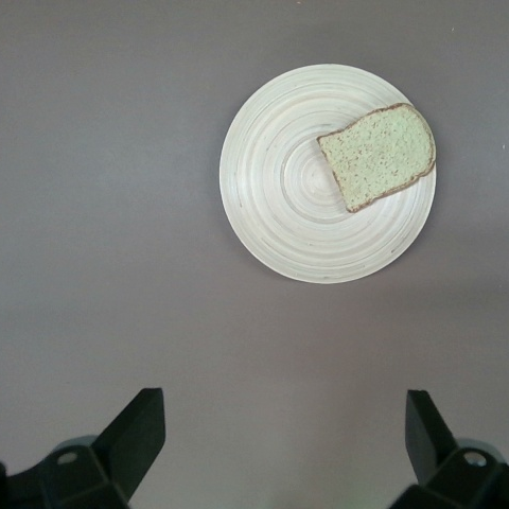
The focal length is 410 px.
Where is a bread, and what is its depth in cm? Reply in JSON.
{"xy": [379, 156], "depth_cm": 56.3}
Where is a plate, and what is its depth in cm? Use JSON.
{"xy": [287, 203], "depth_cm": 61.0}
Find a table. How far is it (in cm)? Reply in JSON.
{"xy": [287, 425], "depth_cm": 67.5}
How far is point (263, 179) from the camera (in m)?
0.60
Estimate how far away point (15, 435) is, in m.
0.70
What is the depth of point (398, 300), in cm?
63.8
